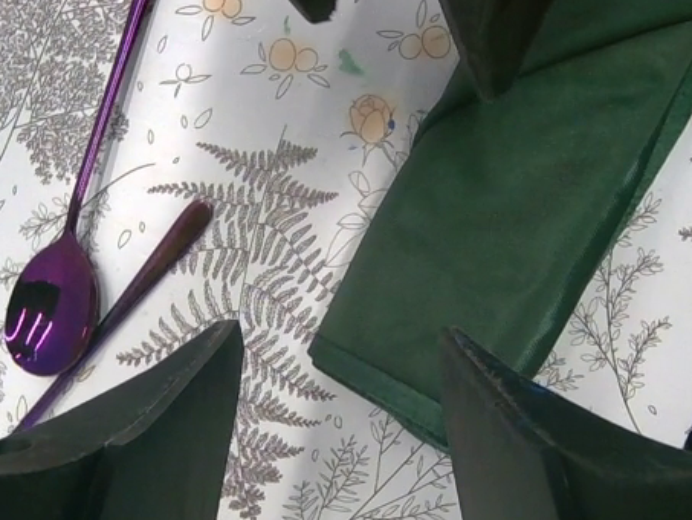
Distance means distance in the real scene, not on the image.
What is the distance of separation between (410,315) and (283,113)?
0.332ft

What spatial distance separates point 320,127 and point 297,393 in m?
0.107

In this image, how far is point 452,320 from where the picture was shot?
0.623 feet

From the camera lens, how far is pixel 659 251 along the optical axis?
0.228 m

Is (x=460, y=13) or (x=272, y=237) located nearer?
(x=460, y=13)

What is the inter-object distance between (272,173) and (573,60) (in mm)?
118

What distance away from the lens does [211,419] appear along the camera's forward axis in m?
0.119

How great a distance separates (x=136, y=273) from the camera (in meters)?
0.248

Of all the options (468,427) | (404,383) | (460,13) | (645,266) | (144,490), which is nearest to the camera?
(144,490)

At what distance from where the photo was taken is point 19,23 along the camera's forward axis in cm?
25.2

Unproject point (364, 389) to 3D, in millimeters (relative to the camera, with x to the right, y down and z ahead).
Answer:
(6, 41, 189)

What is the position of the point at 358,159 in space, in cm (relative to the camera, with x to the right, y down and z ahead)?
(0.5, -4.0, 23.8)

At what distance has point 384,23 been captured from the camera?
23.6 centimetres

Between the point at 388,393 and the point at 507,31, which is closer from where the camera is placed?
the point at 507,31

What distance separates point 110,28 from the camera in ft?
0.813

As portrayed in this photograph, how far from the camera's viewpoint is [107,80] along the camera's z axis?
24.8 centimetres

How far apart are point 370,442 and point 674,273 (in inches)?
5.30

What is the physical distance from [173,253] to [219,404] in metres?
0.133

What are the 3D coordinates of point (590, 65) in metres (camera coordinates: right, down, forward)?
(0.081, -0.064, 0.198)

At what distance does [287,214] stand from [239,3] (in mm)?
88

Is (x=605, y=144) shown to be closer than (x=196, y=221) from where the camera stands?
Yes

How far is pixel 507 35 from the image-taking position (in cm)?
14.6

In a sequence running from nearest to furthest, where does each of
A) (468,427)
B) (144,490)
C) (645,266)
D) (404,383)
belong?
1. (144,490)
2. (468,427)
3. (404,383)
4. (645,266)
